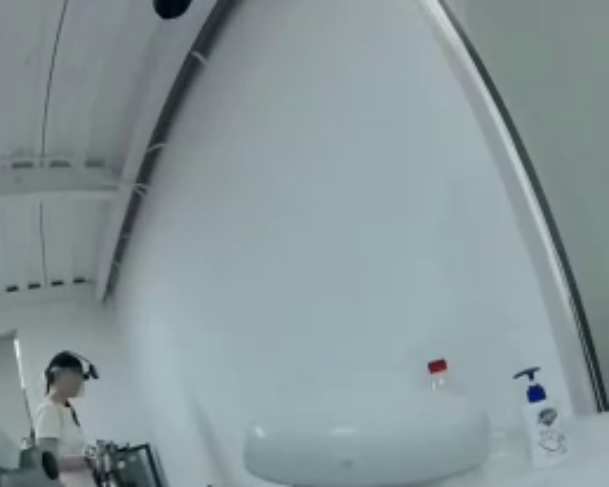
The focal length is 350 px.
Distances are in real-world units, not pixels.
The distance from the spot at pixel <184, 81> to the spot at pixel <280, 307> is 4.7 feet.
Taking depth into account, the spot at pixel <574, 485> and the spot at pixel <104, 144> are 8.8 feet apart.
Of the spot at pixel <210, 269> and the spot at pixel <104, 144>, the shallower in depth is the spot at pixel <210, 269>.
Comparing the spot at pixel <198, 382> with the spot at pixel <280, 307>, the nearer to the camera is the spot at pixel <280, 307>.
